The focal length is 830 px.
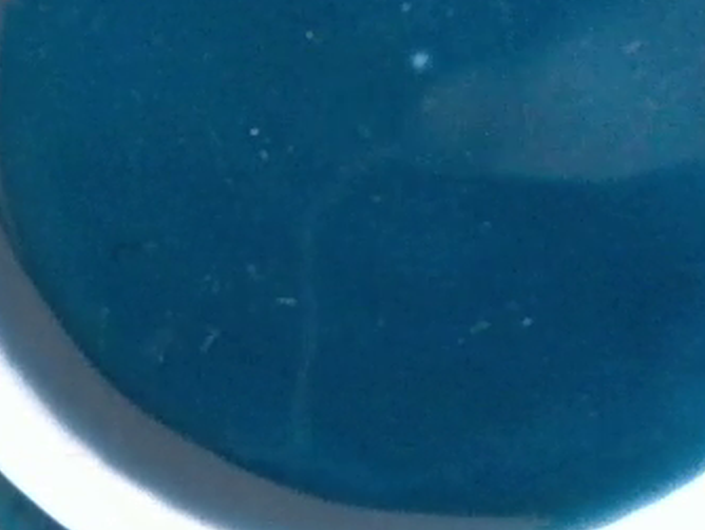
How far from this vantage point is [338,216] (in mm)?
63

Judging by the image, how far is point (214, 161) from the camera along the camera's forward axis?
0.064 metres

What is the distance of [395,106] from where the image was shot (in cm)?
6.5

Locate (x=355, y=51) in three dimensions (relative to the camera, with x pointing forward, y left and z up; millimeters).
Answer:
(65, 0, 16)

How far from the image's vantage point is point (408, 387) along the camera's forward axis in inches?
2.38

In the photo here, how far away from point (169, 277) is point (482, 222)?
0.078ft

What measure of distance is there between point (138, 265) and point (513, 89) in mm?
32

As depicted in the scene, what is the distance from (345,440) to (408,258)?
14 millimetres

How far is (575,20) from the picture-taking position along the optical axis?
6.5cm

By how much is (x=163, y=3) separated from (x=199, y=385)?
31 millimetres

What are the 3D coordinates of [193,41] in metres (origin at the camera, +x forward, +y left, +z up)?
(0.066, 0.013, 0.018)

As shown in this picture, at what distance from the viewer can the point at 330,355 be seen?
6.1 centimetres

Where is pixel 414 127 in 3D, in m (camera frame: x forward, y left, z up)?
(0.064, -0.005, 0.010)

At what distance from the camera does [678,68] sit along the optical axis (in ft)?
0.212

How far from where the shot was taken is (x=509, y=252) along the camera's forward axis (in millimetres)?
62

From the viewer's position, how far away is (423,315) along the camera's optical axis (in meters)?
0.062
